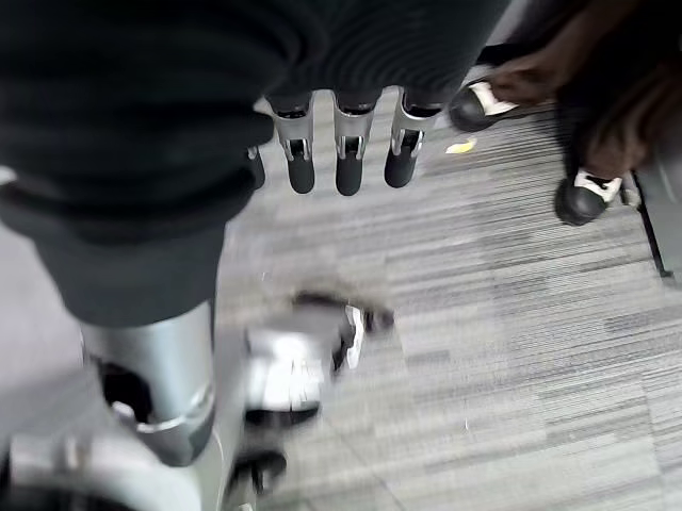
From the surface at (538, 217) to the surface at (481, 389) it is 36.7 centimeters.
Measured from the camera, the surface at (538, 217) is 69.0 centimeters away.
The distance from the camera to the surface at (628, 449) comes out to 64.5 centimeters.
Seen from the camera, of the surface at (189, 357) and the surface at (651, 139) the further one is the surface at (651, 139).
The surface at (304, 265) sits 67.0 centimeters from the camera.
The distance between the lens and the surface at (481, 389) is 65.2 centimeters.
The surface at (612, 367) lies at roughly 66.0 centimeters from the camera.
